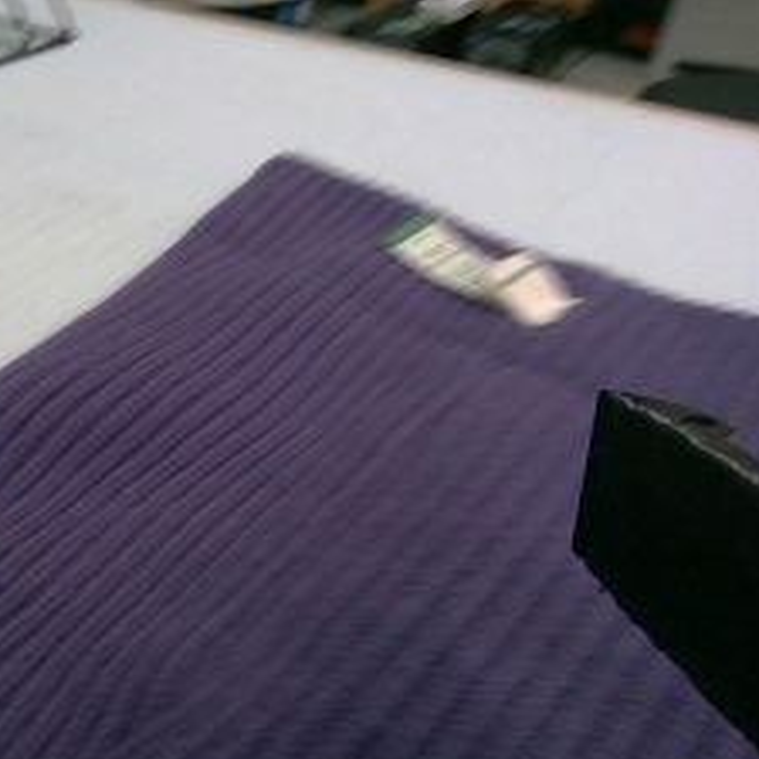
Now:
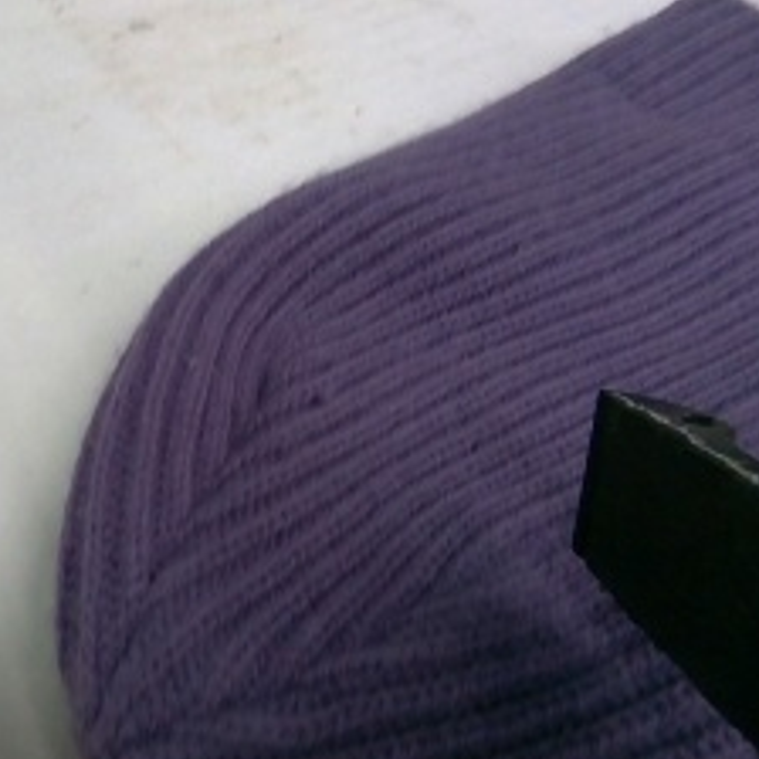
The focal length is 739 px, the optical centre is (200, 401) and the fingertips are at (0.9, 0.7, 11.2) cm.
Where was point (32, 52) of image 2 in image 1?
out of view
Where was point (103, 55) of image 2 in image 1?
out of view
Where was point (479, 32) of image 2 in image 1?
[126, 217]
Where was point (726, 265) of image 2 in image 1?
[333, 365]
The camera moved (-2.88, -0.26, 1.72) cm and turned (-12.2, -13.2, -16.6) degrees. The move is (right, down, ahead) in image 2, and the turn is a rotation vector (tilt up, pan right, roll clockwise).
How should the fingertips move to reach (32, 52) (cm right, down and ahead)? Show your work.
Same point in image 1: out of view, so can't triangulate
Depth by eye ≈ 23.6 cm
Right of the camera = (x - centre x) · depth / focal length = (32 - 200) · 23.6 / 739 = -5.4 cm
Down from the camera = (y - centre y) · depth / focal length = (52 - 401) · 23.6 / 739 = -11.1 cm
From the fingertips = (right, down, depth) - fingertips = (-5.4, -11.1, 23.6) - (0.9, 0.7, 11.2) = (-6.3, -11.8, 12.4) cm
Between the fingers? no
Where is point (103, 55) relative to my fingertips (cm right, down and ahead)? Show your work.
Same point in image 1: out of view, so can't triangulate
Depth by eye ≈ 23.5 cm
Right of the camera = (x - centre x) · depth / focal length = (103 - 200) · 23.5 / 739 = -3.1 cm
Down from the camera = (y - centre y) · depth / focal length = (55 - 401) · 23.5 / 739 = -11.0 cm
From the fingertips = (right, down, depth) - fingertips = (-3.1, -11.0, 23.5) - (0.9, 0.7, 11.2) = (-4.0, -11.7, 12.3) cm
Between the fingers? no
